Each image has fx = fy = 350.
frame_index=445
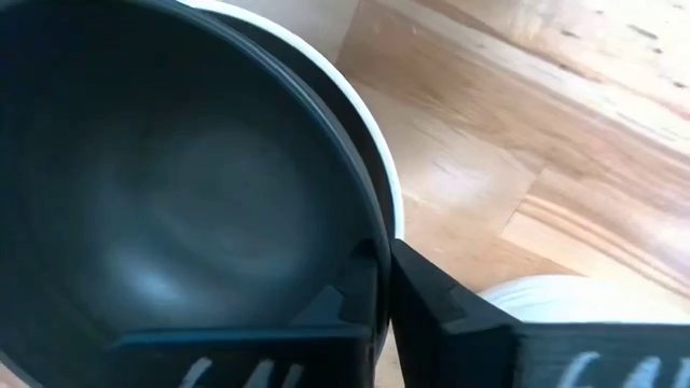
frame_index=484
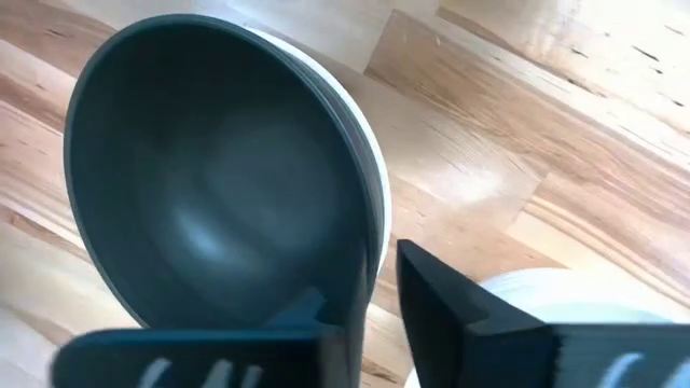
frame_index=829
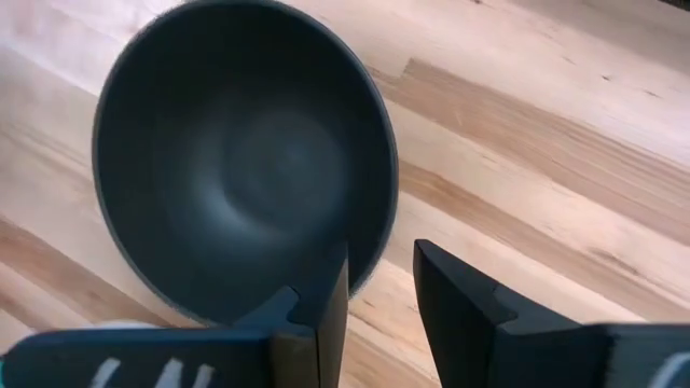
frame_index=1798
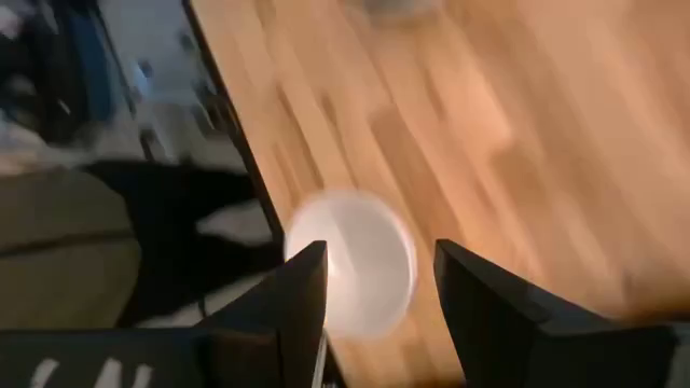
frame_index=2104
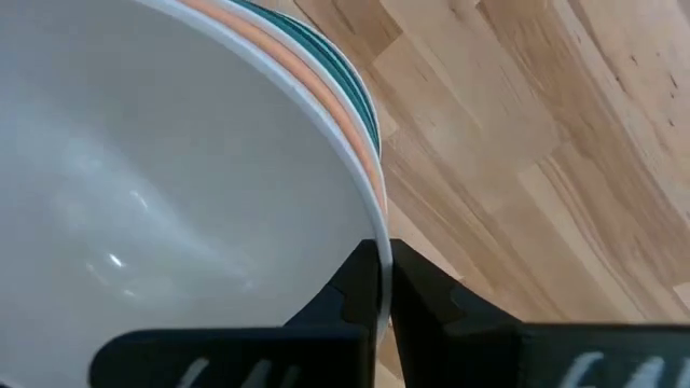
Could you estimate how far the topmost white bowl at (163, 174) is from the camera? approximately 13.1cm
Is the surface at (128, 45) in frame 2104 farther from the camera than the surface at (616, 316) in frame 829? nope
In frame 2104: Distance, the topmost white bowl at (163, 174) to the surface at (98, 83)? approximately 3.6cm
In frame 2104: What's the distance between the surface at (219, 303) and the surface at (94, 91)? approximately 8.9cm
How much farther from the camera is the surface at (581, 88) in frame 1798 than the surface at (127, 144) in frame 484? 14.2cm
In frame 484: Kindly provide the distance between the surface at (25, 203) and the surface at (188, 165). approximately 20.5cm
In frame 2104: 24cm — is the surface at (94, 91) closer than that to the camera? yep
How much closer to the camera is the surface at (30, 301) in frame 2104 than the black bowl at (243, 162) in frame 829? 7.7cm
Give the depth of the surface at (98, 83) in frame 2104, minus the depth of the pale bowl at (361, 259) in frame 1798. -29.9cm
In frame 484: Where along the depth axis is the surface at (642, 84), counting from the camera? approximately 17.2cm
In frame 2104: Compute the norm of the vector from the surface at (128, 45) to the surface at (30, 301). approximately 10.3cm
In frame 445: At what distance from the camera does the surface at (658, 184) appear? approximately 17.1cm
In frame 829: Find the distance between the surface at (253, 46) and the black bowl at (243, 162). approximately 6.7cm
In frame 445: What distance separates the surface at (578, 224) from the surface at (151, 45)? approximately 20.4cm
